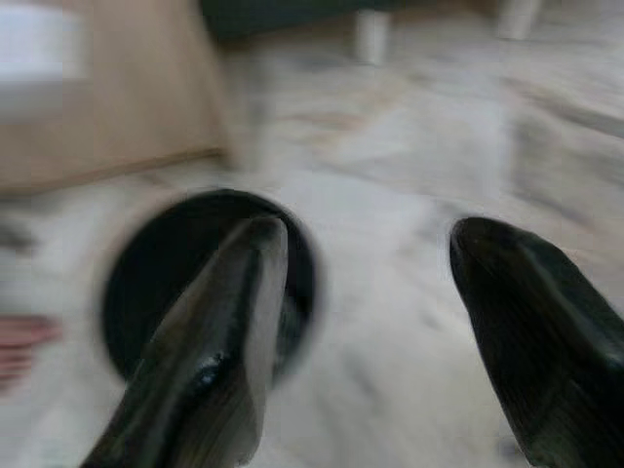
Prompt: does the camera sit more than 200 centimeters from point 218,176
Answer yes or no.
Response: no

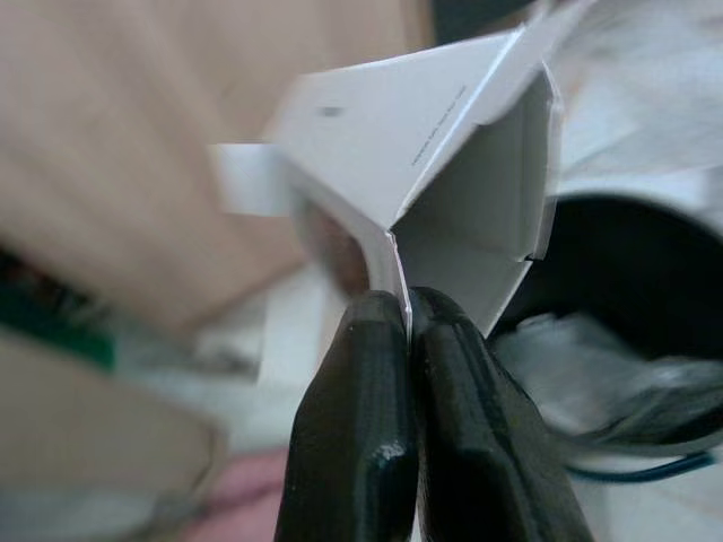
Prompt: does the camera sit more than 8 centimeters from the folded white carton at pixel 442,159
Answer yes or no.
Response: yes

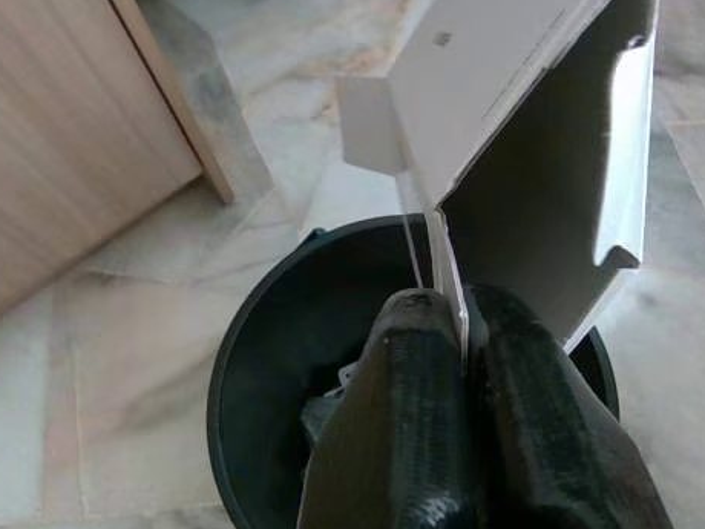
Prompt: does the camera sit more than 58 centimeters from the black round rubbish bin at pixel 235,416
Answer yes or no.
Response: no

